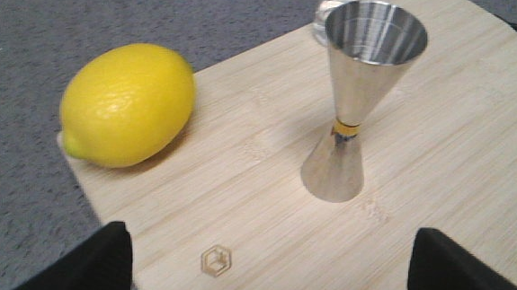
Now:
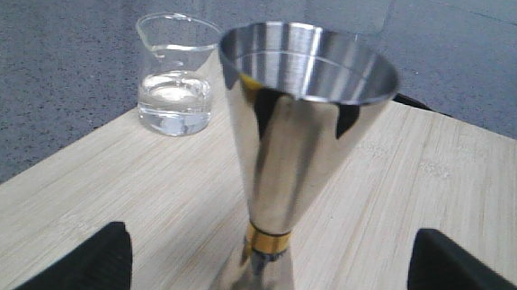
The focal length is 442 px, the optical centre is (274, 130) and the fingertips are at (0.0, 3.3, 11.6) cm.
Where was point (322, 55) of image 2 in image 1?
[393, 21]
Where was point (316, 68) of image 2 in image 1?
[388, 30]
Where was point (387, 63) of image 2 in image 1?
[425, 32]
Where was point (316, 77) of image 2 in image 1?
[386, 36]
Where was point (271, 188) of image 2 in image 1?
[343, 99]
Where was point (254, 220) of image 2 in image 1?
[337, 115]
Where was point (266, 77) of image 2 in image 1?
[356, 35]
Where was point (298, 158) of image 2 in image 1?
[355, 88]
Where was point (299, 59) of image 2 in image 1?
[379, 23]
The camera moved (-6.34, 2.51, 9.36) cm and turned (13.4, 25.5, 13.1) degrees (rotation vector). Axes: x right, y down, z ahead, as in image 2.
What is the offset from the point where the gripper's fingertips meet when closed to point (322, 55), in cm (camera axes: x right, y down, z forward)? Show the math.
Match in image 1: (393, 21)
Lens distortion: small
Corrected for the turn = (393, 21) rotated by (-13.4, -25.5, -13.1) degrees = (178, 127)
Disparity in x = 178 − 322 = -144 px
Pixels from centre = 178 − 274 = -96 px
Depth = (focal length × move right − pixels from centre × move ahead) / disparity = (442 × (-6.34) − (-96) × 9.36) / (-144) = (-2802.28 − (-898.56)) / (-144) = -1903.72 / (-144) = 13.2 cm
Right of the camera = (x − centre x) × depth / focal length = (322 − 274) × 13.2 / 442 = 1.4 cm
Down from the camera = (y − centre y) × depth / focal length = (55 − 130) × 13.2 / 442 = -2.2 cm
Offset = (right, down, depth) − fingertips = (1.4, -2.2, 13.2) − (0.0, 3.3, 11.6) = (1.4, -5.5, 1.6) cm
Between the fingers? no
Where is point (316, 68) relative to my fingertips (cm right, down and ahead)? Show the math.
Match in image 1: (388, 30)
Lens distortion: small
Corrected for the turn = (388, 30) rotated by (-13.4, -25.5, -13.1) degrees = (175, 136)
Disparity in x = 175 − 316 = -141 px
Pixels from centre = 175 − 274 = -99 px
Depth = (focal length × move right − pixels from centre × move ahead) / disparity = (442 × (-6.34) − (-99) × 9.36) / (-141) = (-2802.28 − (-926.64)) / (-141) = -1875.64 / (-141) = 13.3 cm
Right of the camera = (x − centre x) × depth / focal length = (316 − 274) × 13.3 / 442 = 1.3 cm
Down from the camera = (y − centre y) × depth / focal length = (68 − 130) × 13.3 / 442 = -1.9 cm
Offset = (right, down, depth) − fingertips = (1.3, -1.9, 13.3) − (0.0, 3.3, 11.6) = (1.3, -5.2, 1.7) cm
Between the fingers? no
